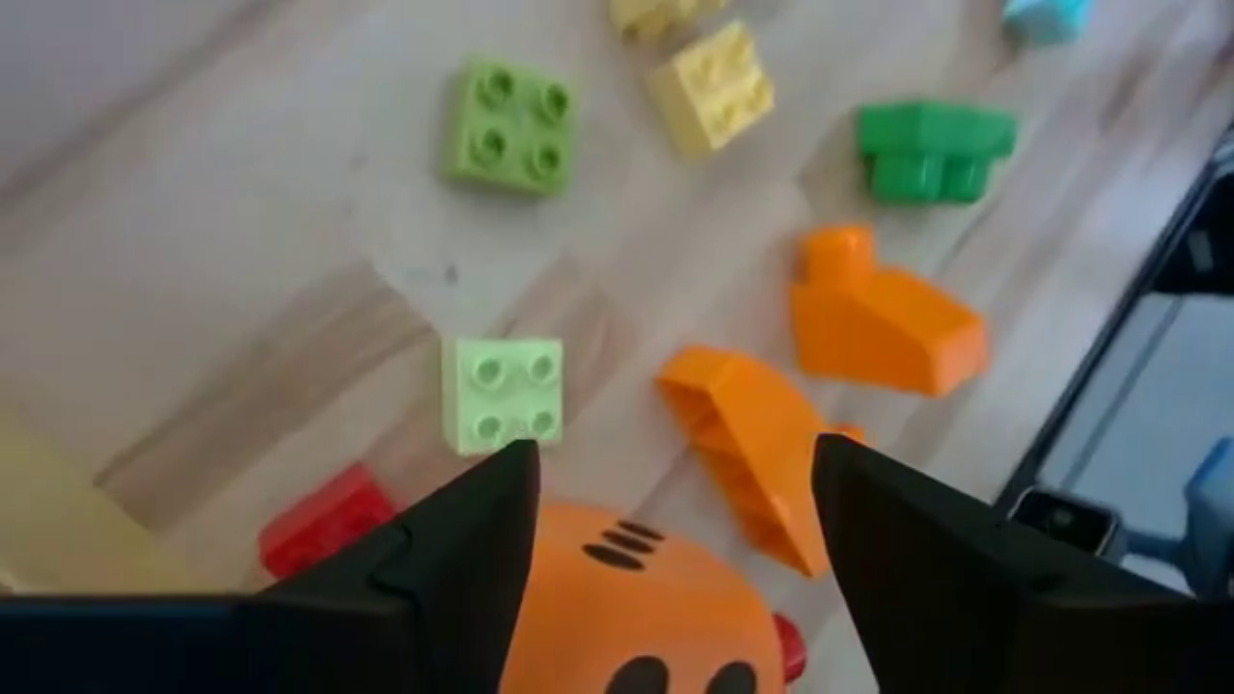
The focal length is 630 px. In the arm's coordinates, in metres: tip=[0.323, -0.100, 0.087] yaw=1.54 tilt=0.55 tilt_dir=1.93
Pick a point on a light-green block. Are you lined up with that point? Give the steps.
Light-green block: at (504, 394)
Spot straight below the gripper: (516, 384)
Offset right in the picture ≈ -0.004 m
Offset up in the picture ≈ -0.002 m
Picture right, in the arm's axes = (cos(yaw), sin(yaw)) = (cos(1.54), sin(1.54)) = (0.031, 1.000)
Picture up, in the arm's axes = (-sin(yaw), cos(yaw)) = (-1.000, 0.031)
Move = offset right × picture right + offset up × picture up = -0.004 × (0.031, 1.000) + (-0.002) × (-1.000, 0.031) = (0.002, -0.004) m
New position = tip + move = (0.323, -0.100) + (0.002, -0.004) = (0.325, -0.104) m
Length of the move = √(0.002² + (-0.004)²) = 0.004 m
Lined up (within 0.02 m)? 0.004 < 0.02, so yes
